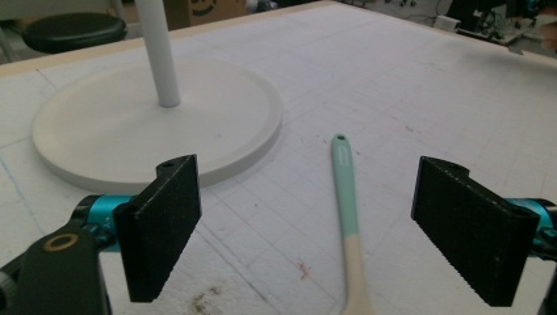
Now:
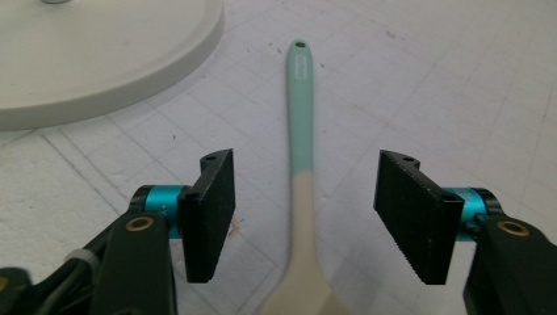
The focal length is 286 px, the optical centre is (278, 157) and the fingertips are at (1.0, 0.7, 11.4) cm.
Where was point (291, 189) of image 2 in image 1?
[343, 247]
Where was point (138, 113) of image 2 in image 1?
[229, 187]
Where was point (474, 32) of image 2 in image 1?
[477, 126]
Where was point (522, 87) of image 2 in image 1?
[519, 173]
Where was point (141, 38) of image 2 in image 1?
[228, 132]
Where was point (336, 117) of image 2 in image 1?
[372, 194]
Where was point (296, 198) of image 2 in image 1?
[348, 254]
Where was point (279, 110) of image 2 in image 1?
[329, 187]
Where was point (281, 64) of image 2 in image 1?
[327, 152]
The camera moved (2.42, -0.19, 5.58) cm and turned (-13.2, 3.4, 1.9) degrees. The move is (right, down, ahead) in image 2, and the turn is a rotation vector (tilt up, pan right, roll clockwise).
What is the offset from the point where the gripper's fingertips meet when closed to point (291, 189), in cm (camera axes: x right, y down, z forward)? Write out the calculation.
In image 1: (343, 247)
Lens distortion: small
With the camera's turn undone = (343, 247) rotated by (13.2, -3.4, -1.9) degrees = (325, 176)
Shift in x = 325 − 291 = 34 px
Pixels from centre = 325 − 278 = 47 px
Depth = (focal length × move right − pixels from centre × move ahead) ÷ shift = (286 × 2.42 − 47 × 5.58) ÷ 34 = (692.12 − 262.26) ÷ 34 = 429.86 ÷ 34 = 12.6 cm
Right of the camera = (x − centre x) × depth ÷ focal length = (291 − 278) × 12.6 ÷ 286 = 0.6 cm
Down from the camera = (y − centre y) × depth ÷ focal length = (189 − 157) × 12.6 ÷ 286 = 1.4 cm
Offset = (right, down, depth) − fingertips = (0.6, 1.4, 12.6) − (1.0, 0.7, 11.4) = (-0.4, 0.7, 1.2) cm
Between the fingers? maybe
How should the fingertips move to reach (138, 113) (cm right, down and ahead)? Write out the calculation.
In image 1: (229, 187)
Lens distortion: small
With the camera's turn undone = (229, 187) rotated by (13.2, -3.4, -1.9) degrees = (211, 123)
Shift in x = 211 − 138 = 73 px
Pixels from centre = 211 − 278 = -67 px
Depth = (focal length × move right − pixels from centre × move ahead) ÷ shift = (286 × 2.42 − (-67) × 5.58) ÷ 73 = (692.12 − (-373.86)) ÷ 73 = 1065.98 ÷ 73 = 14.6 cm
Right of the camera = (x − centre x) × depth ÷ focal length = (138 − 278) × 14.6 ÷ 286 = -7.1 cm
Down from the camera = (y − centre y) × depth ÷ focal length = (113 − 157) × 14.6 ÷ 286 = -2.2 cm
Offset = (right, down, depth) − fingertips = (-7.1, -2.2, 14.6) − (1.0, 0.7, 11.4) = (-8.1, -2.9, 3.2) cm
Between the fingers? no
